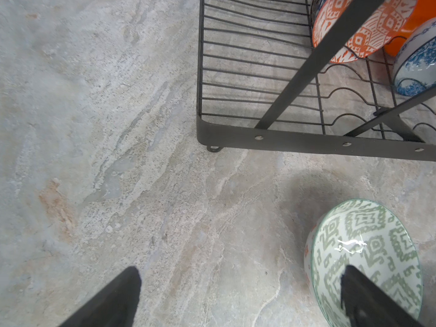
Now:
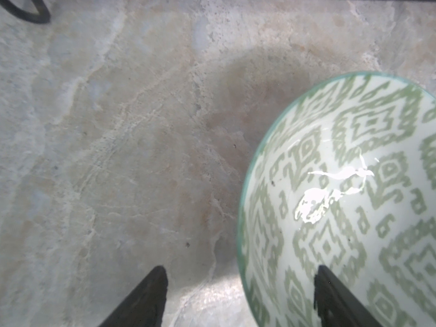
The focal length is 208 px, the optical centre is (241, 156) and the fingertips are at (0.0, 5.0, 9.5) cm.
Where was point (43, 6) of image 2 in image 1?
[219, 147]
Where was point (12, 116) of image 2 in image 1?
[196, 192]
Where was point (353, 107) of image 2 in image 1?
[355, 210]
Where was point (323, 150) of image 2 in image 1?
[340, 228]
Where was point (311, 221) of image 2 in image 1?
[333, 269]
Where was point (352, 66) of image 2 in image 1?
[355, 183]
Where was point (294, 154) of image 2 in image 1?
[325, 229]
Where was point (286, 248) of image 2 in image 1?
[321, 282]
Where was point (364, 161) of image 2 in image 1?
[362, 237]
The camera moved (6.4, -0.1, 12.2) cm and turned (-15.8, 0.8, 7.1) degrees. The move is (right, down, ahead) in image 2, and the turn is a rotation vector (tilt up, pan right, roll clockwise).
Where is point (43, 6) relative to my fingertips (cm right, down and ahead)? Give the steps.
Same point in image 1: (219, 147)
Lens distortion: small
With the camera's turn undone = (219, 147) rotated by (15.8, -0.8, -7.1) degrees = (210, 91)
Shift in x = 210 - 43 = 167 px
Pixels from centre = 210 - 241 = -31 px
Depth = (focal length · move right - pixels from centre · move ahead) / shift = (208 · 6.4 - (-31) · 12.2) / 167 = (1331.2 - (-378.2)) / 167 = 1709.4 / 167 = 10.2 cm
Right of the camera ≈ -9.8 cm
Down from the camera ≈ -6.9 cm
From the fingertips = (right, down, depth) - fingertips = (-9.8, -6.9, 10.2) - (0.0, 5.0, 9.5) = (-9.8, -11.9, 0.7) cm
Between the fingers? no
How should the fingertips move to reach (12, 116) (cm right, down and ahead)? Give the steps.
Same point in image 1: (196, 192)
Lens distortion: small
With the camera's turn undone = (196, 192) rotated by (15.8, -0.8, -7.1) degrees = (195, 140)
Shift in x = 195 - 12 = 183 px
Pixels from centre = 195 - 241 = -46 px
Depth = (focal length · move right - pixels from centre · move ahead) / shift = (208 · 6.4 - (-46) · 12.2) / 183 = (1331.2 - (-561.2)) / 183 = 1892.4 / 183 = 10.3 cm
Right of the camera = (x - centre x) · depth / focal length = (12 - 241) · 10.3 / 208 = -11.3 cm
Down from the camera = (y - centre y) · depth / focal length = (116 - 156) · 10.3 / 208 = -2.0 cm
From the fingertips = (right, down, depth) - fingertips = (-11.3, -2.0, 10.3) - (0.0, 5.0, 9.5) = (-11.3, -7.0, 0.8) cm
Between the fingers? no
